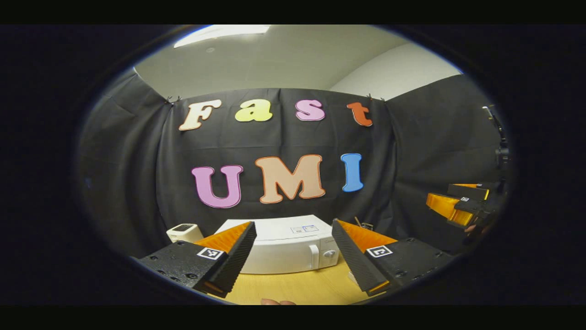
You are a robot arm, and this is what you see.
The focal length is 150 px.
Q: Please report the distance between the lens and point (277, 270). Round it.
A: Point (277, 270) sits about 35 cm away.
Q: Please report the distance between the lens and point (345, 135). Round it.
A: Point (345, 135) sits about 76 cm away.
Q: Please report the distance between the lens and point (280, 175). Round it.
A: Point (280, 175) sits about 70 cm away.
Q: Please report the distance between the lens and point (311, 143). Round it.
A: Point (311, 143) sits about 73 cm away.
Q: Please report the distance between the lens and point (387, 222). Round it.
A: Point (387, 222) sits about 65 cm away.
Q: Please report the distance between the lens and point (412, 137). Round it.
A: Point (412, 137) sits about 68 cm away.
